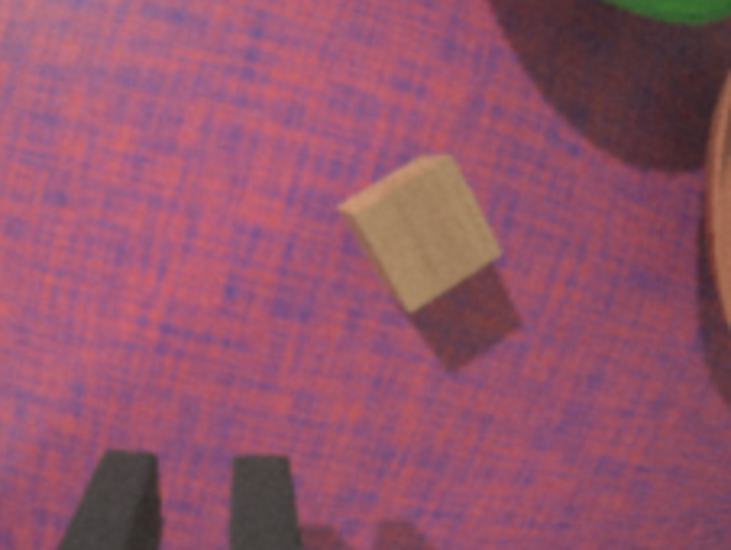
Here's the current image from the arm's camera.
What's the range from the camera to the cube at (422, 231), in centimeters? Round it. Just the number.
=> 13
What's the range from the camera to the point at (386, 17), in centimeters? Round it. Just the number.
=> 15
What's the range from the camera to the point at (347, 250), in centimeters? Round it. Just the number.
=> 16
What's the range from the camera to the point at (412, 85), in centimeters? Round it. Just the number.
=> 15
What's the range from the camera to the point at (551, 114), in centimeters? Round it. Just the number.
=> 16
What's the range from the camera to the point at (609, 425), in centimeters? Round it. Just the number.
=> 19
